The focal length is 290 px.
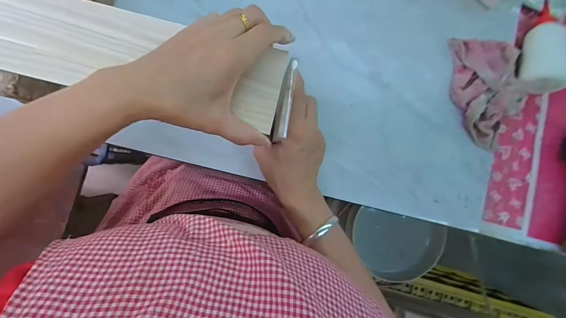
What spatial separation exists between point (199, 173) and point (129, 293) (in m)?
0.284

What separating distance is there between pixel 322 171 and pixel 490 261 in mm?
1201

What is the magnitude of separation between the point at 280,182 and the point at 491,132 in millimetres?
335

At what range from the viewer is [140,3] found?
39.2 cm

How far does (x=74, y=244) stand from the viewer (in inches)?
7.59

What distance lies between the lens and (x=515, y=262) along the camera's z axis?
3.490 ft

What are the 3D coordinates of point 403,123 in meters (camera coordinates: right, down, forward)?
(0.180, -0.054, 0.433)

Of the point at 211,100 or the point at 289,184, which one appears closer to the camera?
the point at 211,100

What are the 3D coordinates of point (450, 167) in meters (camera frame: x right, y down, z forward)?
(0.254, 0.013, 0.441)

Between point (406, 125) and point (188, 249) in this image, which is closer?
point (188, 249)

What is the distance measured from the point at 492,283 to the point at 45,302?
1.600 m

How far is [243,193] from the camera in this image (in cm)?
43.2

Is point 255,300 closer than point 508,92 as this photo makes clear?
Yes

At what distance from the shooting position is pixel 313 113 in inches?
13.92

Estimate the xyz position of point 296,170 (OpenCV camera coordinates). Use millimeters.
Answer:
(16, 14, 342)

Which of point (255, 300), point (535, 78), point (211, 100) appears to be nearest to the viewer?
point (255, 300)

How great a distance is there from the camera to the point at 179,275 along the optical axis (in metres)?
0.181

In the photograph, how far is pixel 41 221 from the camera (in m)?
0.584

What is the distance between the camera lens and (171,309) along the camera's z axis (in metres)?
0.164

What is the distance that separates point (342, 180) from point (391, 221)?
0.464 metres

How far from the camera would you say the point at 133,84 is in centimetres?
22.5

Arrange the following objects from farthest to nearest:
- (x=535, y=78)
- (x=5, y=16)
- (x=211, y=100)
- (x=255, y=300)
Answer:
(x=535, y=78)
(x=5, y=16)
(x=211, y=100)
(x=255, y=300)

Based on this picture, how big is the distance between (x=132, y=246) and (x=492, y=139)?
48.9 cm
